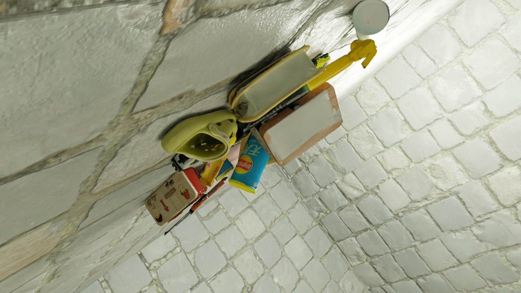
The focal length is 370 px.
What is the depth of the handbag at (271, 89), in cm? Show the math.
Edges: (228, 106), (309, 47)
Real span ≈ 18.3 cm
Span in the image = sqrt((309 - 228)^2 + (106 - 47)^2) = 100 px
Depth = focal length * real span / span in the image = 370 * 18.3 / 100 = 67.7 cm
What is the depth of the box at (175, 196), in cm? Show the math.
Edges: (150, 214), (198, 176)
Real span ≈ 16.5 cm
Span in the image = sqrt((198 - 150)^2 + (214 - 176)^2) = 61 px
Depth = focal length * real span / span in the image = 370 * 16.5 / 61 = 100.1 cm
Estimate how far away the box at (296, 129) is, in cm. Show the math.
Edges: (264, 150), (337, 101)
Real span ≈ 19.0 cm
Span in the image = sqrt((337 - 264)^2 + (150 - 101)^2) = 88 px
Depth = focal length * real span / span in the image = 370 * 19.0 / 88 = 79.9 cm
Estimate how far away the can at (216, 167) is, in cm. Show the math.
Edges: (199, 179), (228, 159)
Real span ≈ 8.7 cm
Span in the image = sqrt((228 - 199)^2 + (179 - 159)^2) = 35 px
Depth = focal length * real span / span in the image = 370 * 8.7 / 35 = 92.0 cm
